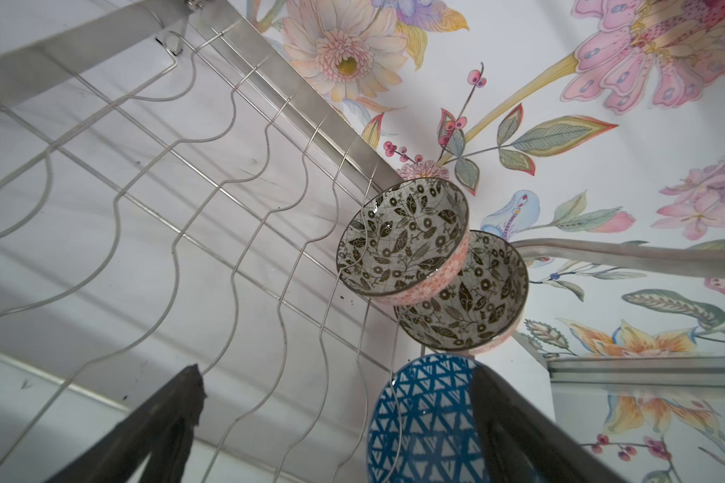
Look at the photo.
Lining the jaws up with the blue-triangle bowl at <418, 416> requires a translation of 2.7 in to the right and 5.2 in down.
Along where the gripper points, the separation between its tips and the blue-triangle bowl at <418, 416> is 2.5 in.
